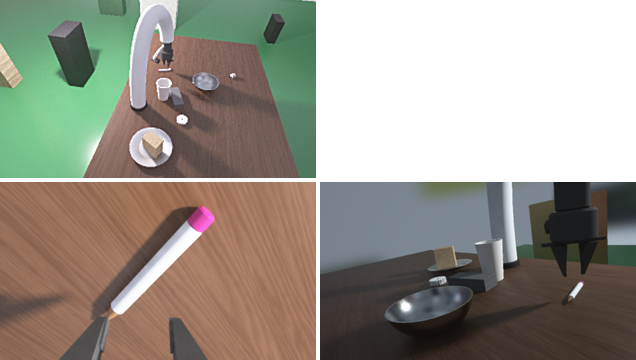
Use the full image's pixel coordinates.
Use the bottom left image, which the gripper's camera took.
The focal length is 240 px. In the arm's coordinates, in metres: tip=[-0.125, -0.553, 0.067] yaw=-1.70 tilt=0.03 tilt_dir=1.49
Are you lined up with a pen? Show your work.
Pen: pixel (162, 260)
Where the gripper would land: (143, 283)
Gap right in the picture ≈ 0.010 m
Gap up in the picture ≈ 0.015 m
Picture right, in the arm's axes = (cos(yaw), sin(yaw)) = (cos(-1.70), sin(-1.70)) = (-0.129, -0.992)
Picture up, in the arm's axes = (-sin(yaw), cos(yaw)) = (0.992, -0.129)
Move = gap right * picture right + gap up * picture up = 0.010 * (-0.129, -0.992) + 0.015 * (0.992, -0.129) = (0.014, -0.012) m
New position = tip + move = (-0.125, -0.553) + (0.014, -0.012) = (-0.111, -0.565) m
Distance to move = sqrt(0.014^2 + (-0.012)^2) = 0.018 m
Lined up (within 0.02 m)? 0.018 < 0.02, so yes
